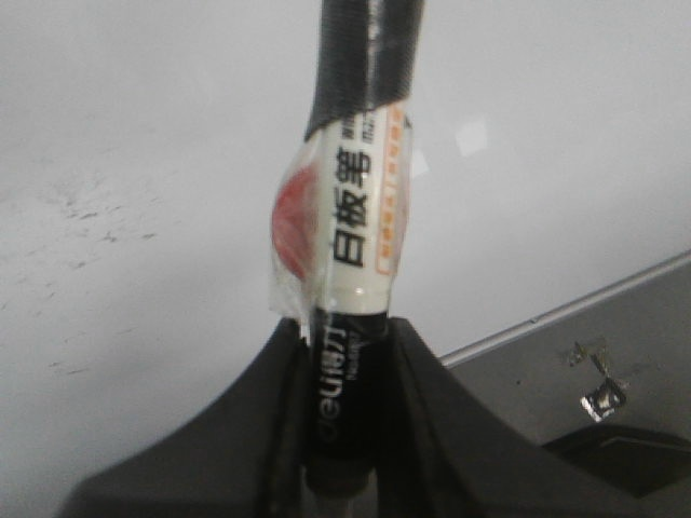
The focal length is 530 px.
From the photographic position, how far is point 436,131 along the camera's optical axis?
29.7cm

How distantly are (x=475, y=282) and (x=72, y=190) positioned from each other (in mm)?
266

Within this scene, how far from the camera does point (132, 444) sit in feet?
1.268

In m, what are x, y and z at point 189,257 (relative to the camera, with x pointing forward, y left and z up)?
(0.301, 0.089, -0.013)

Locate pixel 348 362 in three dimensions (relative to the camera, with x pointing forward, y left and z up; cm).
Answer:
(10.3, 0.0, -2.5)

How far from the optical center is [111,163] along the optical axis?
0.254 m

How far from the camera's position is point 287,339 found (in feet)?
0.360

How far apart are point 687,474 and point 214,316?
88.3 centimetres

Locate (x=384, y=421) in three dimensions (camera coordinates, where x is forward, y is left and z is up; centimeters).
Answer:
(10.5, -0.8, -3.7)

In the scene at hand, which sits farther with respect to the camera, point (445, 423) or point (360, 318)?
point (360, 318)

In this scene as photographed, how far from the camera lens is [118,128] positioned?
0.802 feet

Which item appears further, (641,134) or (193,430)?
(641,134)

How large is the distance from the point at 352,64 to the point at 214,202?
0.671 feet

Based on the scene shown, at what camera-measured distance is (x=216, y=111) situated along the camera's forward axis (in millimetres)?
253

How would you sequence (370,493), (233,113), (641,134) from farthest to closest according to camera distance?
(641,134) → (233,113) → (370,493)

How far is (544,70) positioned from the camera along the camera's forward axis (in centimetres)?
29.3

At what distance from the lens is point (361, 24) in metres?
0.090

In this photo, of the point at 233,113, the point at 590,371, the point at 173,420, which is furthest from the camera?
the point at 590,371

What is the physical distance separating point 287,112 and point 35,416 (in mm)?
257

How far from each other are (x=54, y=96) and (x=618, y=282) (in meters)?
0.418

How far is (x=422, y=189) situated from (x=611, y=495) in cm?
26.4

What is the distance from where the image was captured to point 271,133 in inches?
10.56

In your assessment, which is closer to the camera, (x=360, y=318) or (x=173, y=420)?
(x=360, y=318)
